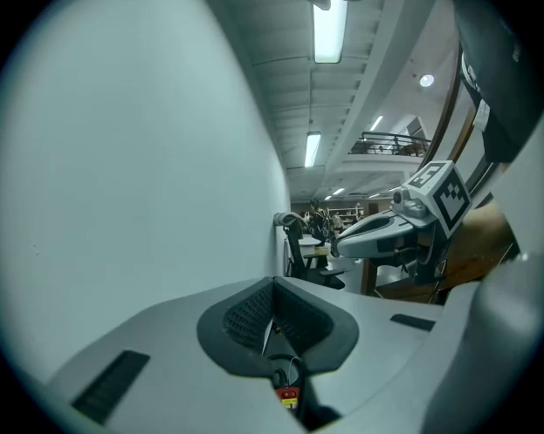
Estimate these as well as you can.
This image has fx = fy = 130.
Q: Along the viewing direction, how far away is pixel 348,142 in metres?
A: I'd estimate 1.89 m.
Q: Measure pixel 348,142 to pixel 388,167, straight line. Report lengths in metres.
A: The distance is about 2.07 m.
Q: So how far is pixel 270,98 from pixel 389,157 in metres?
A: Estimated: 3.53 m.
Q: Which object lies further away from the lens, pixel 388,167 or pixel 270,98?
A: It's pixel 388,167.
